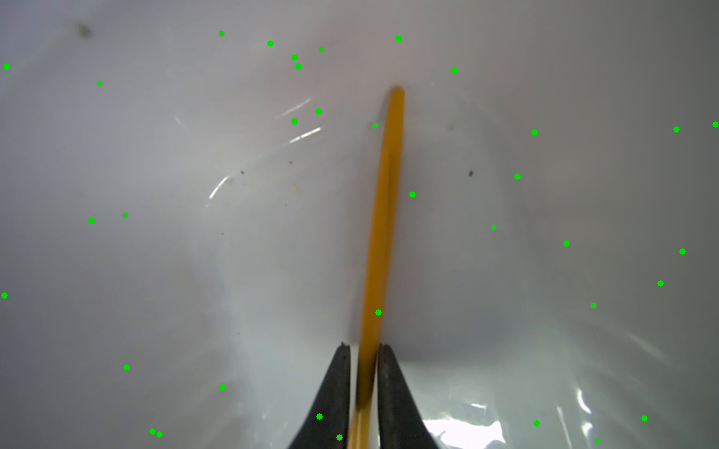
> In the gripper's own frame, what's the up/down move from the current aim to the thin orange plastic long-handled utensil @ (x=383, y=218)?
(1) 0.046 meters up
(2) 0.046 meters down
1
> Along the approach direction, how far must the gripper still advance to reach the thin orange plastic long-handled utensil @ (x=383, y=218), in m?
0.020 meters
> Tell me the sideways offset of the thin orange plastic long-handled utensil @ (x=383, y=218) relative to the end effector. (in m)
0.008 meters right
